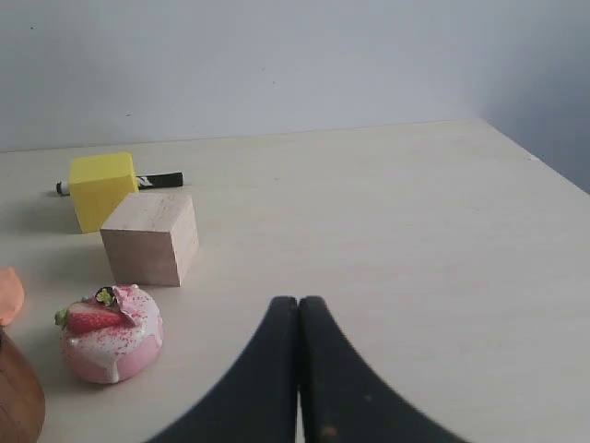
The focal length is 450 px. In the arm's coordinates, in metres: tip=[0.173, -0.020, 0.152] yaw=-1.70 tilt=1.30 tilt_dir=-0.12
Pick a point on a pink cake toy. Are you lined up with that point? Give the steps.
Pink cake toy: pixel (110, 332)
Spot straight below the gripper: below the image
Error right in the image ≈ -0.123 m
Error up in the image ≈ 0.116 m
Image right, in the arm's axes = (cos(yaw), sin(yaw)) = (cos(-1.70), sin(-1.70)) = (-0.129, -0.992)
Image up, in the arm's axes = (-sin(yaw), cos(yaw)) = (0.992, -0.129)
Move = error right × image right + error up × image up = -0.123 × (-0.129, -0.992) + 0.116 × (0.992, -0.129) = (0.131, 0.107) m
Goal = tip + move = (0.173, -0.020) + (0.131, 0.107) = (0.304, 0.087) m
Distance to move = √(0.131² + 0.107²) = 0.169 m
Lined up (within 0.02 m)? 0.169 ≥ 0.02, so no
